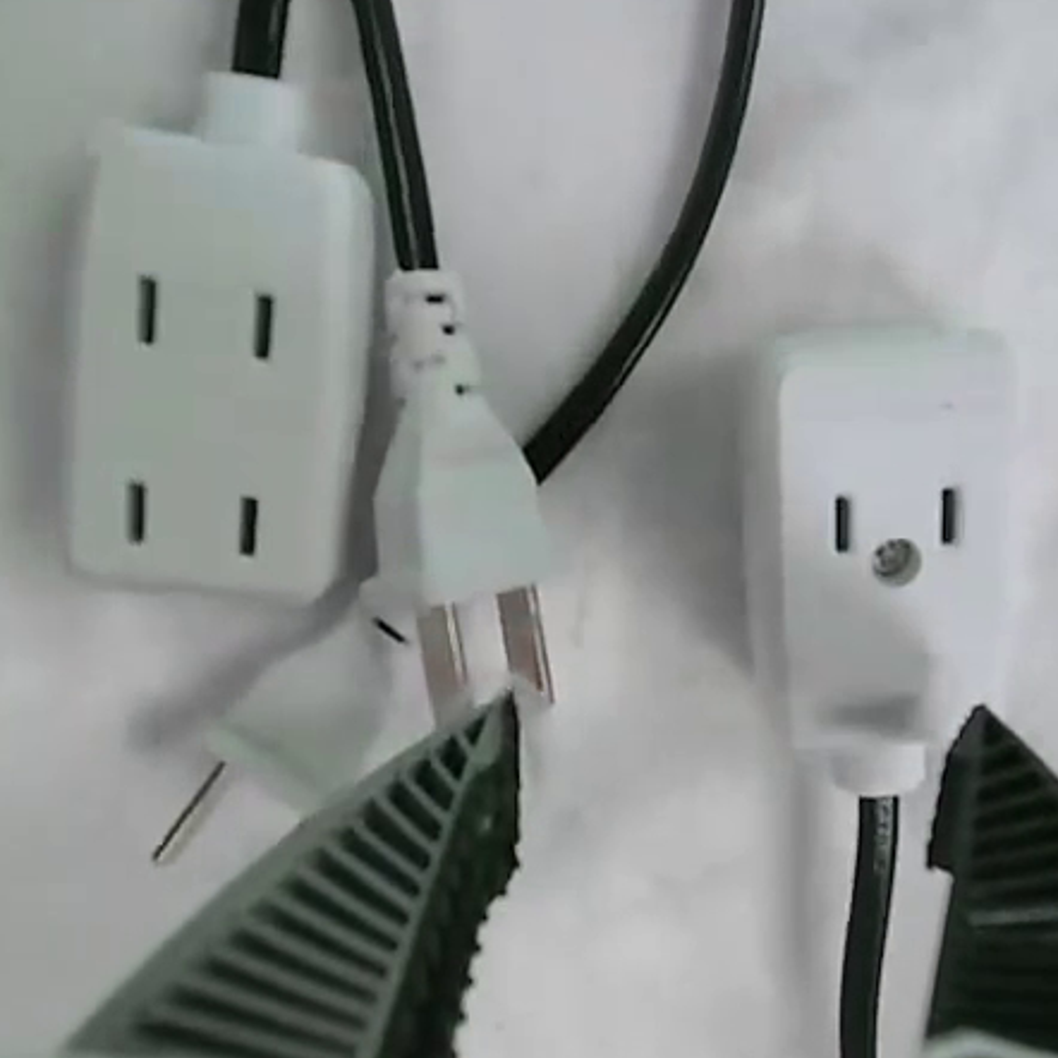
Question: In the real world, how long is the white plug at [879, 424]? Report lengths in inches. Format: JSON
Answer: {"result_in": 2.3}

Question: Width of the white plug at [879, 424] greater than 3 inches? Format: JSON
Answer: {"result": false}

